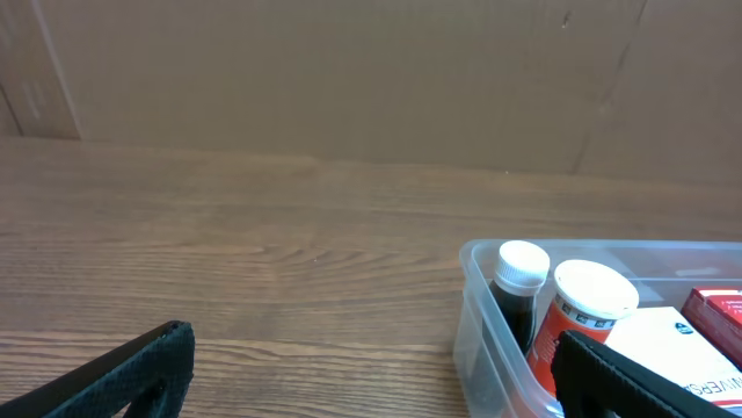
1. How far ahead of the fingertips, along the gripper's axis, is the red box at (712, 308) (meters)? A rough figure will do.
0.15
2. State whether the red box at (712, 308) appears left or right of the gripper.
right
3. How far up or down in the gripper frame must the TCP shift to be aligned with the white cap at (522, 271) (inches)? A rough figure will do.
down: 2
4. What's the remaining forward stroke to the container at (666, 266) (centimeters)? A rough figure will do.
16
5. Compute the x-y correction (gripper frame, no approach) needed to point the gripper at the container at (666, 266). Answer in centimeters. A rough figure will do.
right: 22 / down: 9
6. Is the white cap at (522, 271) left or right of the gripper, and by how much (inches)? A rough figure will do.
right: 3
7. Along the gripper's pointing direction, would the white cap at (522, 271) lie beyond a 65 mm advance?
Yes
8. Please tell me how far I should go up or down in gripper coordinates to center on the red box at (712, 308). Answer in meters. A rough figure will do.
down: 0.12
